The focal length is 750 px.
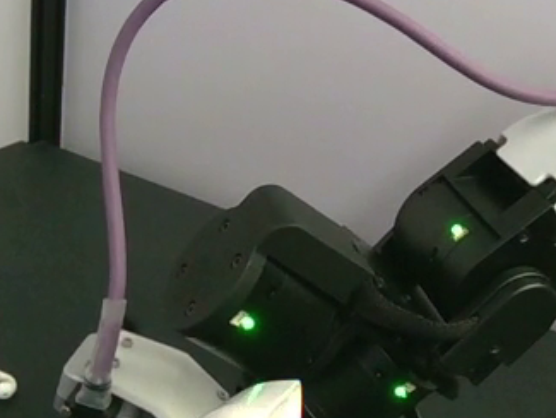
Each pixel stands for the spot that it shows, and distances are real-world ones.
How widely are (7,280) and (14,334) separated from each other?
80 mm

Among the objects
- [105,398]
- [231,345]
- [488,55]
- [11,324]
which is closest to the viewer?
[231,345]

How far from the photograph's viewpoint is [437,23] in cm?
74.6

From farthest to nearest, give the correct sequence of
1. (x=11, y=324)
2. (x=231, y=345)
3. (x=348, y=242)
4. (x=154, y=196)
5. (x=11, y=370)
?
(x=154, y=196) > (x=11, y=324) > (x=11, y=370) > (x=348, y=242) > (x=231, y=345)

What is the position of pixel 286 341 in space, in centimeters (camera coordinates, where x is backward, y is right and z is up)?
(-29.5, 0.4, -5.2)

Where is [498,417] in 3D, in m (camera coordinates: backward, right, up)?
(-0.616, 0.188, -0.177)

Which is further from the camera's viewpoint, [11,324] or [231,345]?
[11,324]

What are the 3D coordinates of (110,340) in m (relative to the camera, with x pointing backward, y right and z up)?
(-0.341, -0.074, -0.059)

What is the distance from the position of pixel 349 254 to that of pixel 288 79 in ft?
1.856

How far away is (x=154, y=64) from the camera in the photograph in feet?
2.979

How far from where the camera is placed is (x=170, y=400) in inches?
13.72

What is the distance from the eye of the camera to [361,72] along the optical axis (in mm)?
798

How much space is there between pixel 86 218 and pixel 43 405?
0.289 m

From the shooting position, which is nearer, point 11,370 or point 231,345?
point 231,345

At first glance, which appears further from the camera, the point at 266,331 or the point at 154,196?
the point at 154,196

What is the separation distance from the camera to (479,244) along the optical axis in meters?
0.297

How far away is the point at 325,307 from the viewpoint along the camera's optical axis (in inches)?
11.61

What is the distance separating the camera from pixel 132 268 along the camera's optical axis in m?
0.734

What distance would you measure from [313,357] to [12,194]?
2.004 ft

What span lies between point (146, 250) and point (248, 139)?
19.6cm

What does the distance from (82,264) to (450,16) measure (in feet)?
1.424

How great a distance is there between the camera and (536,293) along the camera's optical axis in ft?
0.948

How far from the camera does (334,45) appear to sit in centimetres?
80.2
